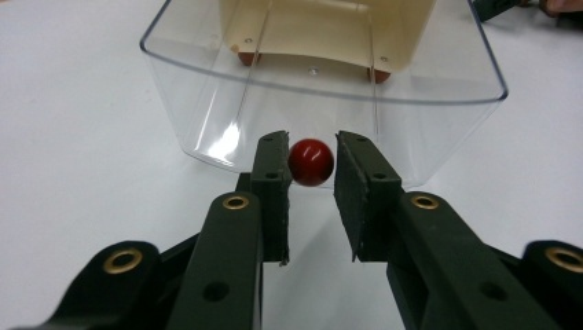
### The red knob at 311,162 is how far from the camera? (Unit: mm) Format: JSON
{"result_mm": 105}

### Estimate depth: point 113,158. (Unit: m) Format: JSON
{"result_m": 0.150}

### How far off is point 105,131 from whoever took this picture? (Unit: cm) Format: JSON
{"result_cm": 16.2}

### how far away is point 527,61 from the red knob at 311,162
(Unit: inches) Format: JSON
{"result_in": 10.8}

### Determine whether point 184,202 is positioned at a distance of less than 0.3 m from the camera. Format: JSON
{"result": true}

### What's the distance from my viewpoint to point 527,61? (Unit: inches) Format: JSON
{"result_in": 10.4}

